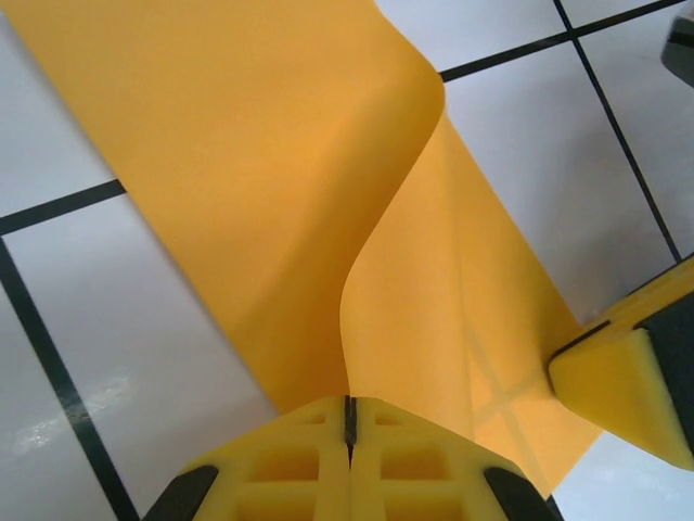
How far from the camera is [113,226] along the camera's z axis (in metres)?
0.103

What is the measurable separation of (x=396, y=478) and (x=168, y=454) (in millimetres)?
58

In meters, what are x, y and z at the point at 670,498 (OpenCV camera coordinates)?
(0.113, 0.081, 0.147)

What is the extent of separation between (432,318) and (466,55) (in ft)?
0.312

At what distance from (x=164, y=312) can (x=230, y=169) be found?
4.0 centimetres

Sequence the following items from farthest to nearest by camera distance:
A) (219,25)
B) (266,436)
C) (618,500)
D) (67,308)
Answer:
(618,500) > (219,25) > (67,308) > (266,436)

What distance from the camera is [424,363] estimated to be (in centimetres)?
10.6

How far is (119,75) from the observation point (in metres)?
0.108

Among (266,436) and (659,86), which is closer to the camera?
(266,436)

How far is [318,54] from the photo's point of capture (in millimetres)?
127

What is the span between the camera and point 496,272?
137 mm

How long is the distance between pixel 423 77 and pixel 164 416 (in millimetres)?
123

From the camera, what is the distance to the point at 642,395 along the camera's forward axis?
0.105 metres

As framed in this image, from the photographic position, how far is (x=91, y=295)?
0.324ft

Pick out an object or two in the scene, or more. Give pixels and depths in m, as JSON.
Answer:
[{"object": "paper", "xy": [270, 185], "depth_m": 0.117}]

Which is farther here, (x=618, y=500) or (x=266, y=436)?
(x=618, y=500)

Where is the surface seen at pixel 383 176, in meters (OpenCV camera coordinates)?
(0.011, -0.026, 0.128)

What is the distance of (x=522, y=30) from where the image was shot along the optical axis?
0.515ft
